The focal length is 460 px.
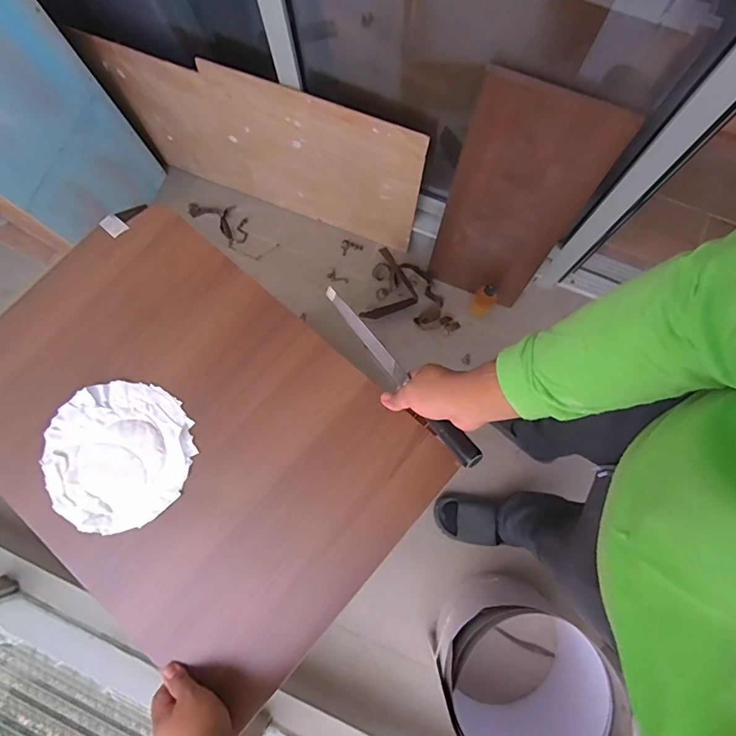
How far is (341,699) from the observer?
1.041 metres

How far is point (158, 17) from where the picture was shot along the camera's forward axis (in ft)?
3.528

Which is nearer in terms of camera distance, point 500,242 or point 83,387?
point 83,387

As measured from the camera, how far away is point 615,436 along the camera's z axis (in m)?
0.565

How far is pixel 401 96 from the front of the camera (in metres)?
0.952

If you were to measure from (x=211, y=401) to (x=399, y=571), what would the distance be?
0.822m

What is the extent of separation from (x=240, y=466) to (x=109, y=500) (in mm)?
160

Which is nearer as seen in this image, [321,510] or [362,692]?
[321,510]

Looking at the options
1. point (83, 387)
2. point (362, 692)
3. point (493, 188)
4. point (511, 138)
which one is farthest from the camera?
point (362, 692)

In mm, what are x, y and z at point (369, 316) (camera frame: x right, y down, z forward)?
(4, -142, 1280)

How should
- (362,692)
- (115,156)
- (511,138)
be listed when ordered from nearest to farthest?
1. (511,138)
2. (362,692)
3. (115,156)

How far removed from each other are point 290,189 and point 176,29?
0.435 meters

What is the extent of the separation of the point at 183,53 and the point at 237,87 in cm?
28.2

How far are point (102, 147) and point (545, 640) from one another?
63.67 inches

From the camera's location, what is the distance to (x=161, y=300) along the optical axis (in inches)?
24.29

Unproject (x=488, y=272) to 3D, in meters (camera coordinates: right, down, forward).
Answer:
(0.312, -0.248, 1.189)

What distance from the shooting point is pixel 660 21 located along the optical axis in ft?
1.950

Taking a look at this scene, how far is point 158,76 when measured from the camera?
1.064 m

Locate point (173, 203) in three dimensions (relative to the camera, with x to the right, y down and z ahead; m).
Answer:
(-0.569, -0.482, 1.342)

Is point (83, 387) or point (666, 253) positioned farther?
point (666, 253)

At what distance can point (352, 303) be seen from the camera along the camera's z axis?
4.273ft

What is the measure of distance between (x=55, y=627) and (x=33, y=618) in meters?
0.053

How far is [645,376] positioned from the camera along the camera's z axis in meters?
0.341
